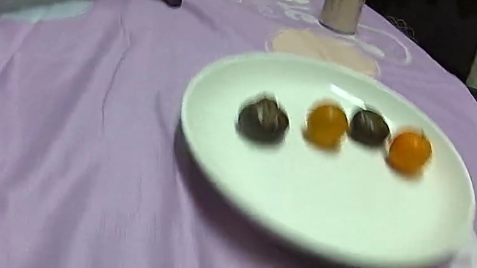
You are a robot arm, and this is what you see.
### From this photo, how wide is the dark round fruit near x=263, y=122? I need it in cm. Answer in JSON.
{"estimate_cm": 4.0}

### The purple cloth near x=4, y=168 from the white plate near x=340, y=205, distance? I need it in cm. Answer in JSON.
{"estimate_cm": 24.9}

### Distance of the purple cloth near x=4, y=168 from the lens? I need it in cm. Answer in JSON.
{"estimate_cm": 26.5}

